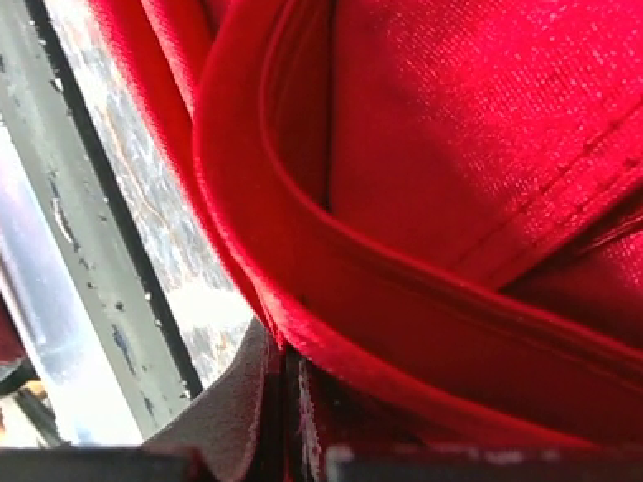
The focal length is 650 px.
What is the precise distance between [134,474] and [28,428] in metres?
0.988

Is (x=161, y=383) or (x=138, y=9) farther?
(x=161, y=383)

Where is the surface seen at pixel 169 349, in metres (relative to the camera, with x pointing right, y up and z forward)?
(-0.063, -0.045, 0.265)

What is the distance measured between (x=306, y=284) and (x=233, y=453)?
2.7 cm

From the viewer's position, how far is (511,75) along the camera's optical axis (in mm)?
78

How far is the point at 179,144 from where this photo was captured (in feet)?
0.361

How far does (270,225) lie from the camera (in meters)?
0.092

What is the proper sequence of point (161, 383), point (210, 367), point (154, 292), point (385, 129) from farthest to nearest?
1. point (161, 383)
2. point (154, 292)
3. point (210, 367)
4. point (385, 129)

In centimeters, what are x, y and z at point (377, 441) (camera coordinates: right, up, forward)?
(0.7, -2.5, 8.0)

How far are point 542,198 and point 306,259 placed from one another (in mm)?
33

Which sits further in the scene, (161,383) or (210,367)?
(161,383)

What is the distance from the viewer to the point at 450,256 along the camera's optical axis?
9.0 cm

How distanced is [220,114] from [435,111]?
3.0cm

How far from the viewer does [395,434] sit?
0.274 ft

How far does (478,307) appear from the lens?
0.280 ft

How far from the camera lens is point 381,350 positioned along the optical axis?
0.298 ft

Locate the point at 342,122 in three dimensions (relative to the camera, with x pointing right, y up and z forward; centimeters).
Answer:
(0.3, 1.8, 9.9)

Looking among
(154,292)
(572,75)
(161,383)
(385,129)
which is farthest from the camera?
(161,383)

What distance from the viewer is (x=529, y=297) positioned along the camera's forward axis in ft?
0.280

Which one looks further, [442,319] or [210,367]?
[210,367]

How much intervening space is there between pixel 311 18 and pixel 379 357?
0.162ft

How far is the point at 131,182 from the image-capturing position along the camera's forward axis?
0.222 m

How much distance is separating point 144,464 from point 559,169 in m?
0.059
